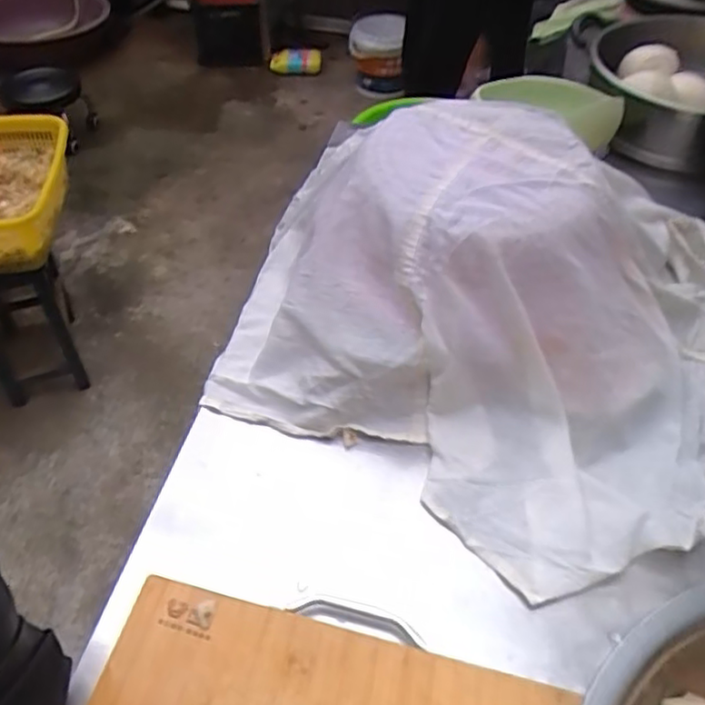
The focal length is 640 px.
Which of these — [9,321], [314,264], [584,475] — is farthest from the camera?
[9,321]

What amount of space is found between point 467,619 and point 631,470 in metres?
0.211

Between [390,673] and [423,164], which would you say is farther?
[423,164]

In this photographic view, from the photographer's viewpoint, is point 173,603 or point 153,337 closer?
point 173,603

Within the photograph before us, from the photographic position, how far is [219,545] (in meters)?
0.536

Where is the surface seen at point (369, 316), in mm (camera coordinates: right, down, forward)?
(15, -34, 603)

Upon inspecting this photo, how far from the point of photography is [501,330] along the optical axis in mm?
589

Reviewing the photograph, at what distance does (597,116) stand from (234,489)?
2.030 ft

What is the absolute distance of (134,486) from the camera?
1.416m

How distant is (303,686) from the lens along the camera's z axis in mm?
449

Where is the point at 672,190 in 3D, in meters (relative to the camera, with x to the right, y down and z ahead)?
(0.442, -0.225, 0.895)

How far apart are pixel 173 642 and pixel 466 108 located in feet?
1.915

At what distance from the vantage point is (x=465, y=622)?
494 mm

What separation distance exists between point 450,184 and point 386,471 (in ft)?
0.893

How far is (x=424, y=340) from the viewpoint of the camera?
1.929ft

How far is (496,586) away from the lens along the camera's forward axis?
0.517 m

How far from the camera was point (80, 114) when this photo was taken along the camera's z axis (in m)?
2.473

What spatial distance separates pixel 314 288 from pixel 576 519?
1.016 ft

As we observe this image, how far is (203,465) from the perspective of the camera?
592 millimetres

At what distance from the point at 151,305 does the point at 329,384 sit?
4.369 ft

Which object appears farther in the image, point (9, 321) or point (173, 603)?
point (9, 321)

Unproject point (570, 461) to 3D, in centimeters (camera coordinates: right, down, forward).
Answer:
(19.1, 9.5, 57.8)

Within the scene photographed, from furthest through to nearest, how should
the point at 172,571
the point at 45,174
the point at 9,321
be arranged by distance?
the point at 9,321
the point at 45,174
the point at 172,571
